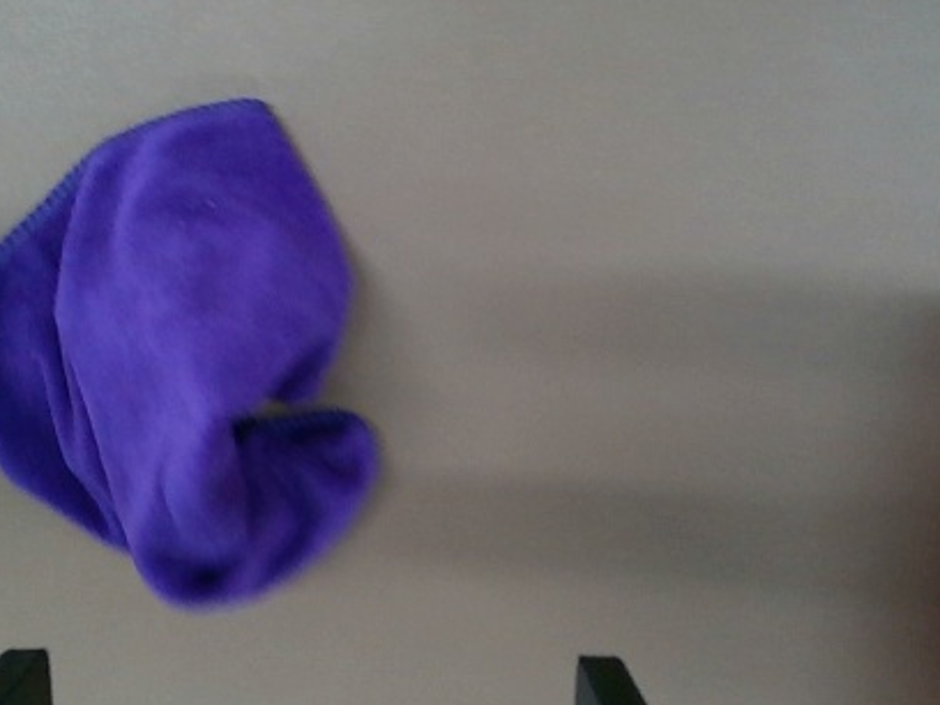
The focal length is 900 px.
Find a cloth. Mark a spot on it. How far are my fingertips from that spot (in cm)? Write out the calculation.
Where the fingertips would meet: pixel (322, 673), depth ≈ 16.4 cm
Cloth: pixel (148, 332), depth ≈ 28.1 cm
Forward = object depth - fingertip depth = 28.1 - 16.4 = 11.7 cm
Right of the fingertips ≈ -6.3 cm
Down from the fingertips ≈ -6.5 cm
Straight-line distance = √(forward² + right² + down²) = √(11.7² + (-6.3)² + (-6.5)²) = 14.8 cm
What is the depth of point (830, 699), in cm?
36.0
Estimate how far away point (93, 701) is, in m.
0.386
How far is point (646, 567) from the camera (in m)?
0.353
